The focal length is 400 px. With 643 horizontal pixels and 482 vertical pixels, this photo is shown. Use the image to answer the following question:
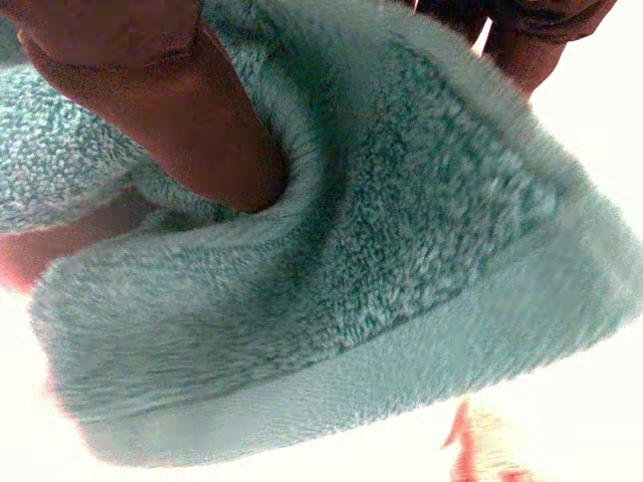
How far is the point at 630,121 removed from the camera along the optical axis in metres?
0.475
